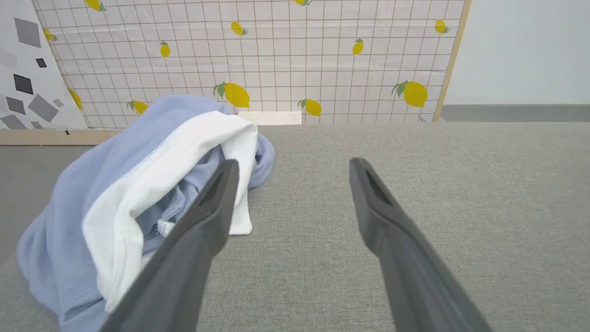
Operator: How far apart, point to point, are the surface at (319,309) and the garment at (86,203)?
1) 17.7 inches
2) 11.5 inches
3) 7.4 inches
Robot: 3) 7.4 inches
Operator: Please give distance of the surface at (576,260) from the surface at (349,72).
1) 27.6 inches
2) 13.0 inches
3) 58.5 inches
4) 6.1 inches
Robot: 1) 27.6 inches
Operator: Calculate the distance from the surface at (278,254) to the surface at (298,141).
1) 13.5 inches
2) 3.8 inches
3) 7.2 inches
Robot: 3) 7.2 inches
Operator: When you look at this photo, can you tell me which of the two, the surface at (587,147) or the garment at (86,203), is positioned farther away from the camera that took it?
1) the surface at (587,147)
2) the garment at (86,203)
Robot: 1) the surface at (587,147)
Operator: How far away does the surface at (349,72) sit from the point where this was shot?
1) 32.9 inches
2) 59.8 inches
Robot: 1) 32.9 inches
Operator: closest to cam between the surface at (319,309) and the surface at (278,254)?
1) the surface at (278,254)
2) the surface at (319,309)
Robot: 2) the surface at (319,309)
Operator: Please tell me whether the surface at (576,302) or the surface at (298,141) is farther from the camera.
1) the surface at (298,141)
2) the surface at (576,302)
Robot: 1) the surface at (298,141)
